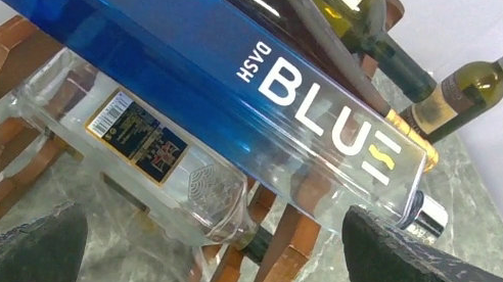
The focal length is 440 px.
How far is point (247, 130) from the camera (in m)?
0.250
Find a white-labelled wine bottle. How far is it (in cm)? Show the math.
Pixel: (471, 91)
Edges: (472, 62), (499, 102)
Size in pixels = sqrt((499 - 472)^2 + (102 - 62)^2) = 48 px
Actual size: about 6.9 cm
Depth = focal length * actual size / size in pixels = 440 * 6.9 / 48 = 63.2 cm
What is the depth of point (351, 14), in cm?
37.9
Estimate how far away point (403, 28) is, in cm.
79.2
